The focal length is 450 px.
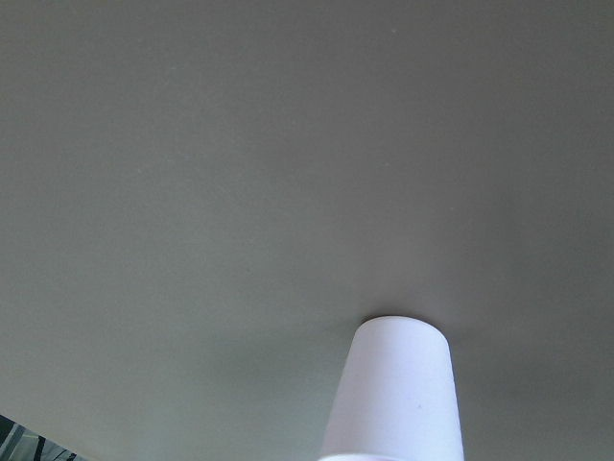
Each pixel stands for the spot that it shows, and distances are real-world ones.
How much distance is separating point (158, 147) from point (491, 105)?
0.142 m

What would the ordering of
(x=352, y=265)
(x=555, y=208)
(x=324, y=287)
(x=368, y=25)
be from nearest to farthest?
(x=368, y=25)
(x=555, y=208)
(x=352, y=265)
(x=324, y=287)

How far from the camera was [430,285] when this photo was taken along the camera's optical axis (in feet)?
0.783

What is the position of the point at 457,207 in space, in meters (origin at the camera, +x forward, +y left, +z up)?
(0.195, -0.065, 0.011)

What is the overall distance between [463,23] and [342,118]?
0.176 ft

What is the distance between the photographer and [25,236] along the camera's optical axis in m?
0.287

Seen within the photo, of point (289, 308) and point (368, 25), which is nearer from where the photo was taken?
point (368, 25)

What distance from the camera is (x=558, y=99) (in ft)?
0.494

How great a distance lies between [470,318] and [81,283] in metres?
0.263

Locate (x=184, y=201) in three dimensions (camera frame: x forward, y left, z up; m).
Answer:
(0.229, 0.063, 0.016)

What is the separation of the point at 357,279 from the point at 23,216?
8.04 inches

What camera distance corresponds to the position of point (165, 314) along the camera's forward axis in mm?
327

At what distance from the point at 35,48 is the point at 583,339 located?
0.302m

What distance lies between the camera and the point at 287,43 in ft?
0.512

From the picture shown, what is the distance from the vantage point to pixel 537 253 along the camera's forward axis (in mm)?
205

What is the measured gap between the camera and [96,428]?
0.637m

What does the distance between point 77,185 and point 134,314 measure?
0.132 m

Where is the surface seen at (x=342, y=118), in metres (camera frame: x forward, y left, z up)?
(0.174, -0.014, 0.045)

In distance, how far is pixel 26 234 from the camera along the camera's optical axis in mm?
285

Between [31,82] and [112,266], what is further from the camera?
[112,266]

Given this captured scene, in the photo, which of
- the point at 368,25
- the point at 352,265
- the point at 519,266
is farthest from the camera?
the point at 352,265

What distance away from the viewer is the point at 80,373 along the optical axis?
467mm
